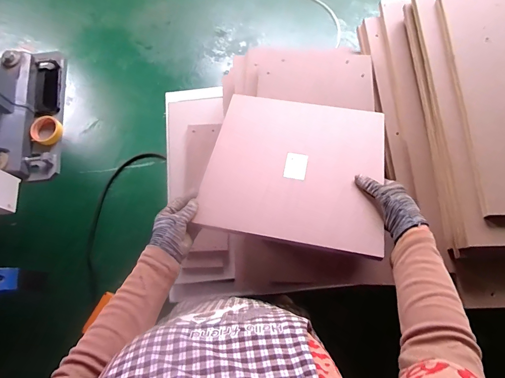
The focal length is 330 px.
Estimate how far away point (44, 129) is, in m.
1.043
